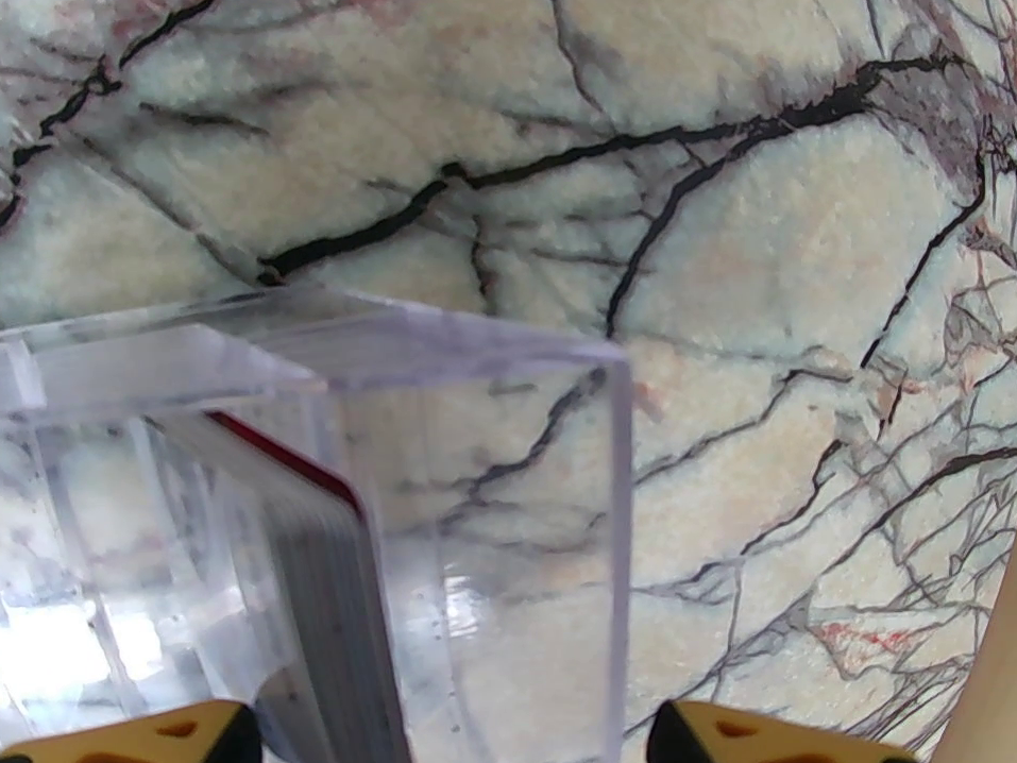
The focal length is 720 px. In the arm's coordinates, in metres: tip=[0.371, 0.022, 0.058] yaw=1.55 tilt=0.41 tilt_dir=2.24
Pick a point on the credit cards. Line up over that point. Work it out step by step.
Credit cards: pixel (327, 591)
Going straight down, the gripper lands at: (382, 510)
Error right in the picture ~ -0.021 m
Error up in the picture ~ 0.028 m (measured in the arm's xy plane; from this camera angle, the point appears below the landing spot)
Picture right, in the arm's axes = (cos(yaw), sin(yaw)) = (cos(1.55), sin(1.55)) = (0.021, 1.000)
Picture up, in the arm's axes = (-sin(yaw), cos(yaw)) = (-1.000, 0.021)
Move = error right * picture right + error up * picture up = -0.021 * (0.021, 1.000) + 0.028 * (-1.000, 0.021) = (-0.028, -0.020) m
New position = tip + move = (0.371, 0.022) + (-0.028, -0.020) = (0.343, 0.002) m
Length of the move = sqrt((-0.028)**2 + (-0.020)**2) = 0.034 m
Lined up to begin with (within 0.02 m)? 0.034 >= 0.02, so no
